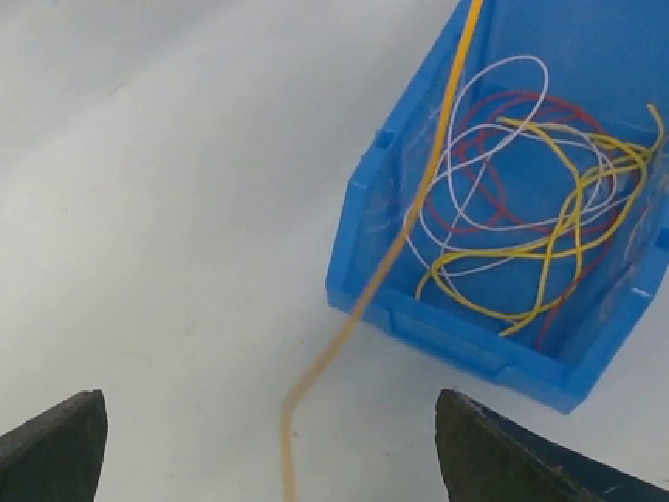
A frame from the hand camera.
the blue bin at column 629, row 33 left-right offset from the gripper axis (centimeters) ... right: 22
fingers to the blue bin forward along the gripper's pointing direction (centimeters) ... 29
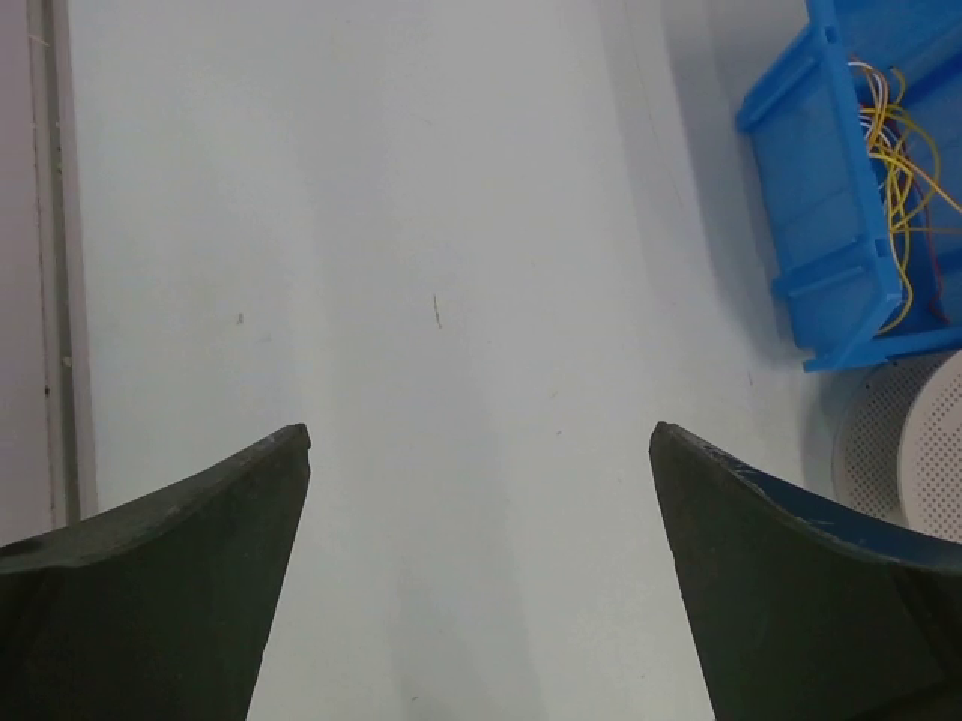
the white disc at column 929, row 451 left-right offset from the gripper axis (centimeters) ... right: 29
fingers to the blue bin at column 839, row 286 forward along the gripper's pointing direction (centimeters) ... 20
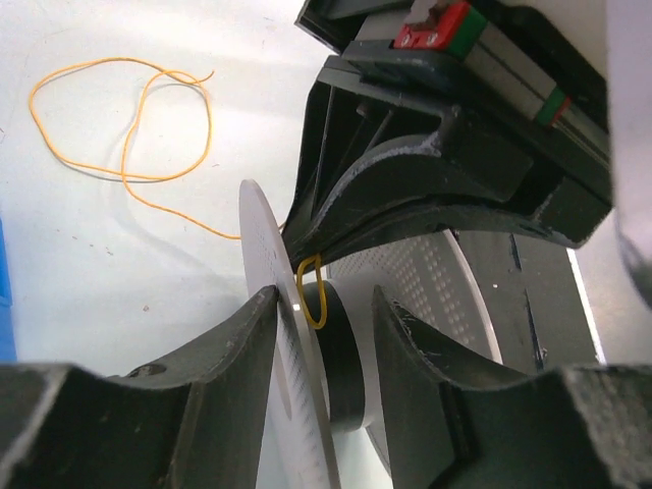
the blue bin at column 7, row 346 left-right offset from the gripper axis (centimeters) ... left: 20
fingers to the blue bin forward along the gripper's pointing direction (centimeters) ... 3
